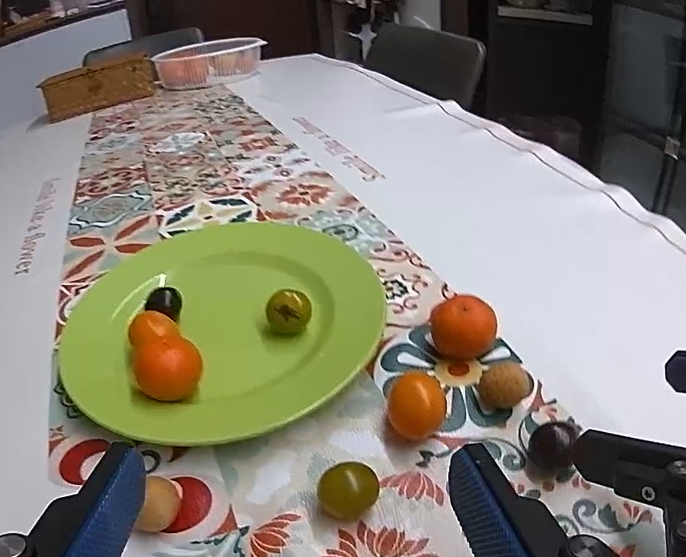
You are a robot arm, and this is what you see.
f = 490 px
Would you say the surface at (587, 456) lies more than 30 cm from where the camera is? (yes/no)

No.

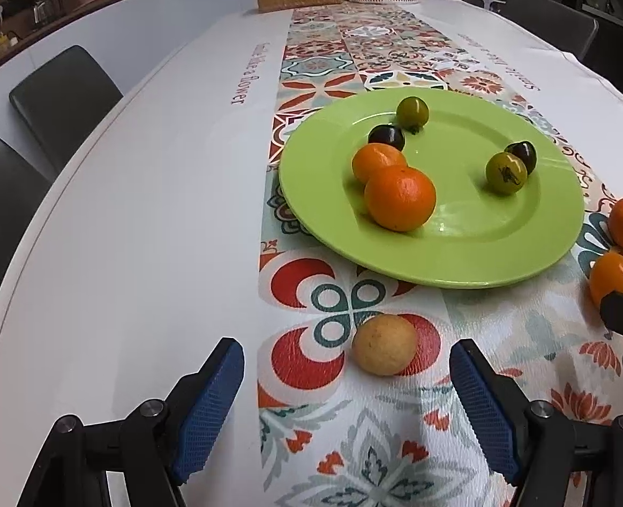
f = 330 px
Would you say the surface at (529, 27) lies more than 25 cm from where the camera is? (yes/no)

Yes.

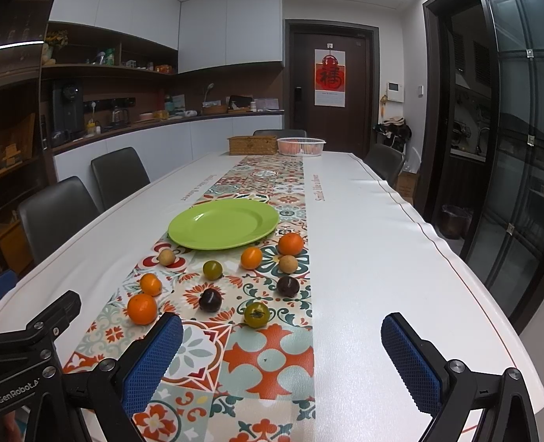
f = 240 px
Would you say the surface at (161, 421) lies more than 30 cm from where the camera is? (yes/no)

No.

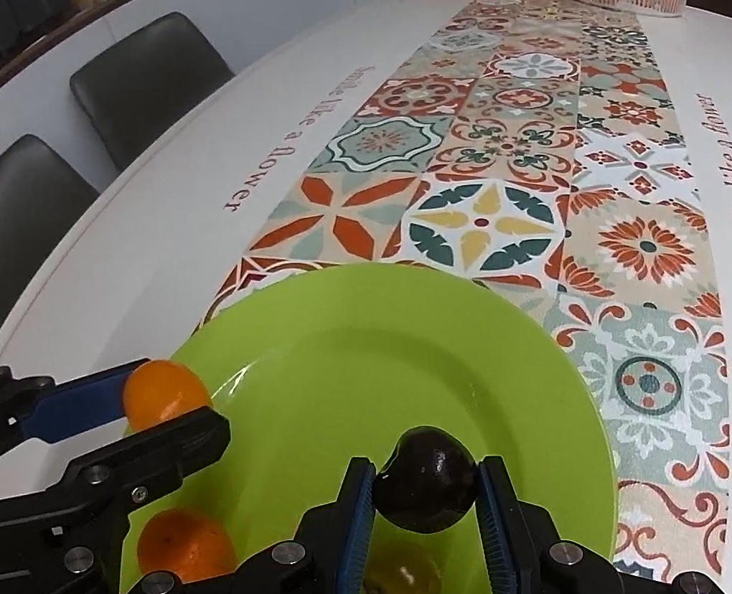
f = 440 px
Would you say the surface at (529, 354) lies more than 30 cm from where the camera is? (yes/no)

No.

